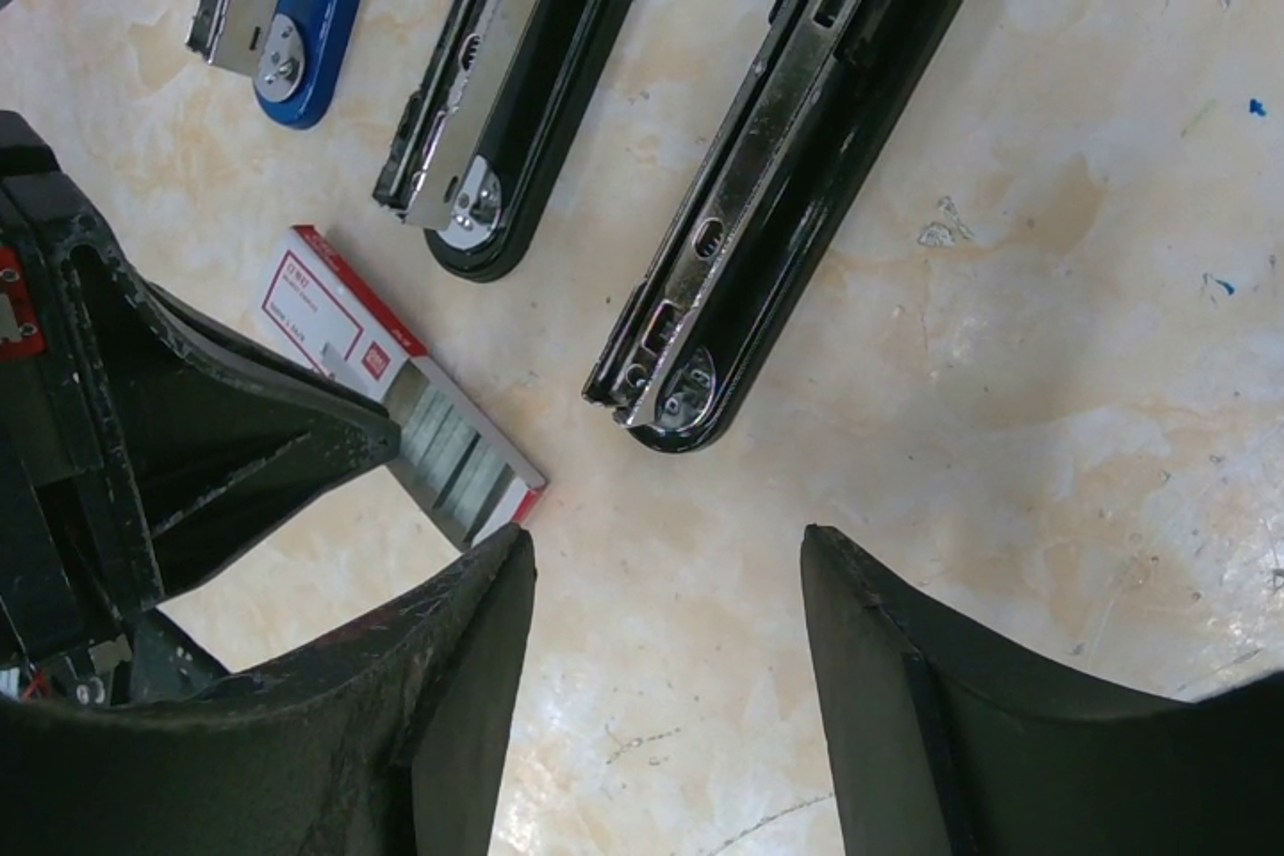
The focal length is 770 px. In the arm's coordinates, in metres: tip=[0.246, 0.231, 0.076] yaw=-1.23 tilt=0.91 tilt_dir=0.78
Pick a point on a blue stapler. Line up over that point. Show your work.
Blue stapler: pixel (273, 40)
Where the gripper would land: (789, 496)
Gap right in the image ≈ -0.177 m
Gap up in the image ≈ 0.142 m
Image right, in the arm's axes = (cos(yaw), sin(yaw)) = (cos(-1.23), sin(-1.23)) = (0.334, -0.942)
Image up, in the arm's axes = (-sin(yaw), cos(yaw)) = (0.942, 0.334)
Move = gap right × image right + gap up × image up = -0.177 × (0.334, -0.942) + 0.142 × (0.942, 0.334) = (0.075, 0.214) m
New position = tip + move = (0.246, 0.231) + (0.075, 0.214) = (0.321, 0.445) m
Distance to move = √(0.075² + 0.214²) = 0.227 m
Lined up to begin with (within 0.02 m)? 0.227 ≥ 0.02, so no
